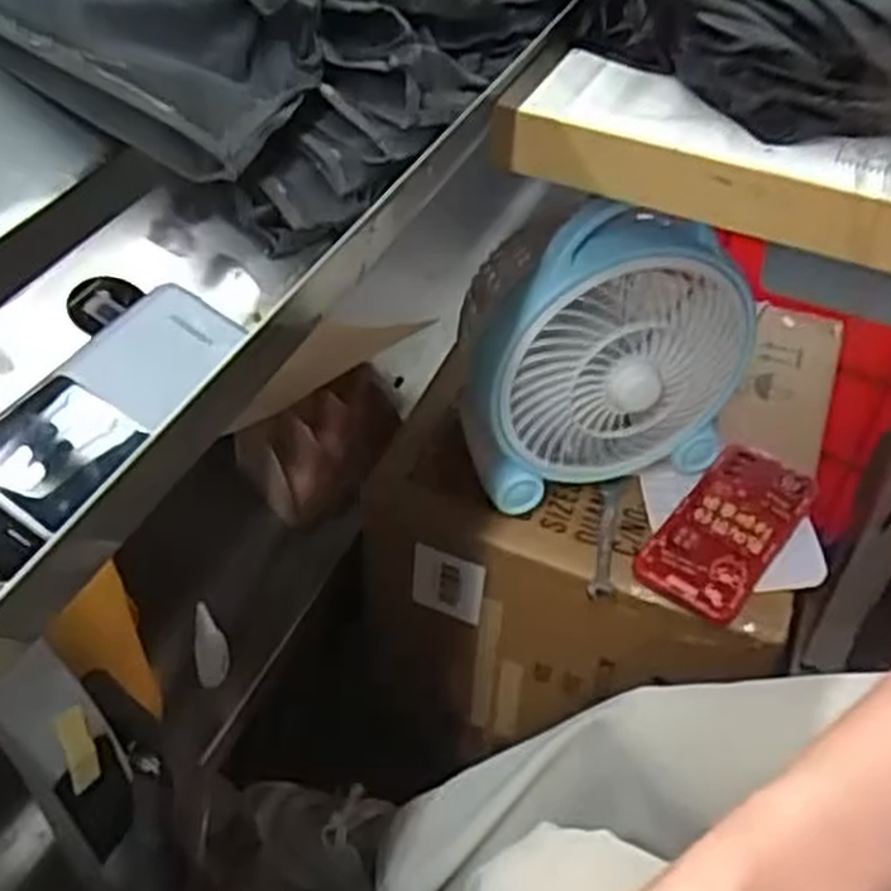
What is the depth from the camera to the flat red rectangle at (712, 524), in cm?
73.0
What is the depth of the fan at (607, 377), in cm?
71.1
